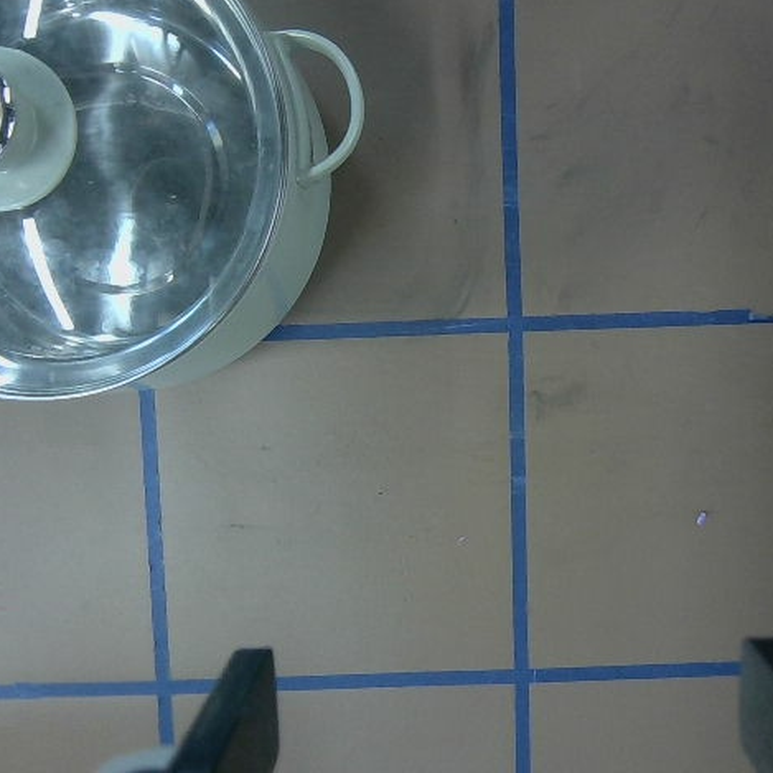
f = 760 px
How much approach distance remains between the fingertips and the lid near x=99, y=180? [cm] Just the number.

23.8

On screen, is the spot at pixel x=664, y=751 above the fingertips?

no

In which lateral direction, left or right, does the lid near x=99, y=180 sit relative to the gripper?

left

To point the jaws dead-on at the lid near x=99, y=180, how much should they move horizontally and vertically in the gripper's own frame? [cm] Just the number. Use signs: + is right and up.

-18.7, 13.7

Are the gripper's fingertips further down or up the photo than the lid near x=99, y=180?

down

